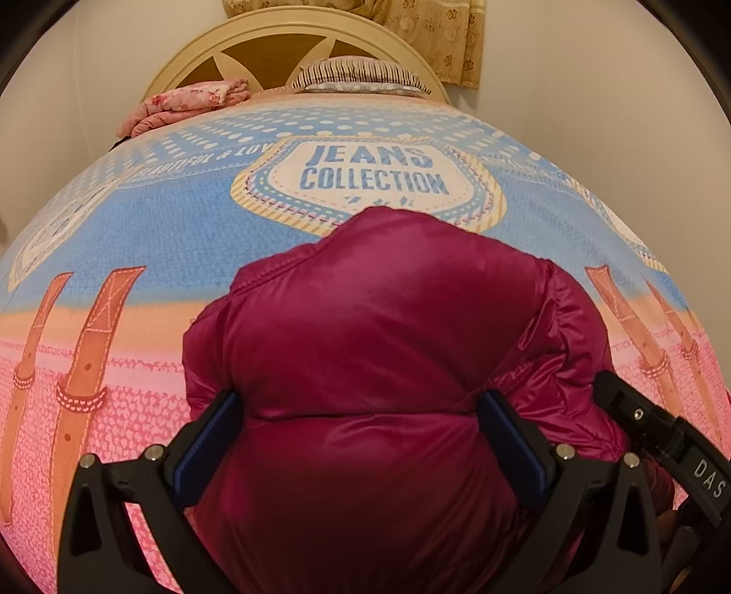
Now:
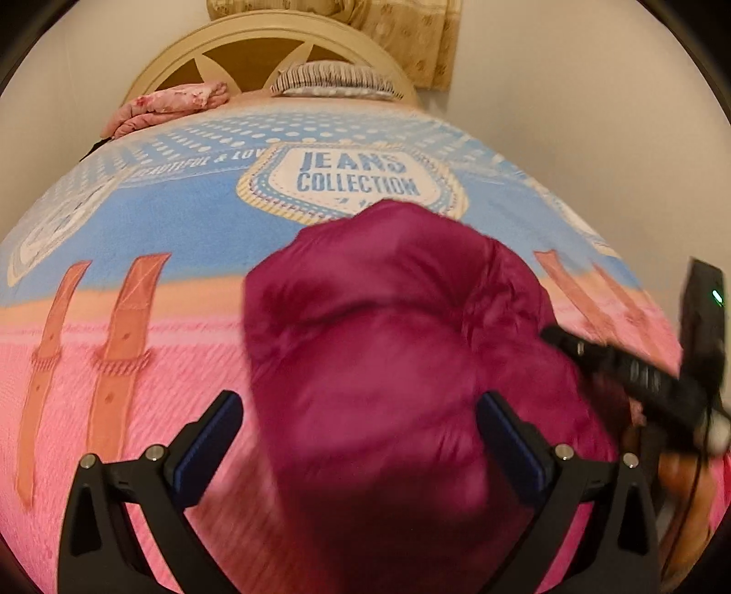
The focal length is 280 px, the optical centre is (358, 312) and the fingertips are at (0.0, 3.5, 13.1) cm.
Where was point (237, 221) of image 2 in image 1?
[224, 226]
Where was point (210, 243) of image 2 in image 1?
[190, 255]
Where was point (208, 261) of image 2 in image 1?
[182, 277]
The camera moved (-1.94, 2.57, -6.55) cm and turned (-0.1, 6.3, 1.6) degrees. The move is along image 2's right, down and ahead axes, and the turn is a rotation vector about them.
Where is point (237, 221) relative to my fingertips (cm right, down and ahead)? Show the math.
In image 1: (224, 226)
Lens distortion: noticeable, but triangulation still works here
Without the rotation = (224, 226) rotated by (0.1, -6.3, -1.6) degrees = (181, 225)
Parallax in x = 181 − 237 = -56 px
Pixels from centre = 181 − 358 = -177 px
Depth = (focal length × move right − pixels from centre × move ahead) / parallax = (280 × (-1.94) − (-177) × (-6.55)) / (-56) = (-543.2 − 1159.35) / (-56) = -1702.55 / (-56) = 30.4 cm
Right of the camera ≈ -14.6 cm
Down from the camera ≈ -11.0 cm
From the fingertips = (right, down, depth) − fingertips = (-14.6, -11.0, 30.4) − (0.0, 3.5, 13.1) = (-14.6, -14.5, 17.3) cm
Would closing now pinch that exact spot? no
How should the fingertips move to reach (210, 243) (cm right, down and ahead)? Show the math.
In image 1: (190, 255)
Lens distortion: too large to triangulate
Estimated depth ≈ 26.2 cm
Right of the camera ≈ -15.7 cm
Down from the camera ≈ -7.3 cm
From the fingertips = (right, down, depth) − fingertips = (-15.7, -7.3, 26.2) − (0.0, 3.5, 13.1) = (-15.7, -10.8, 13.1) cm
Would closing now pinch that exact spot? no
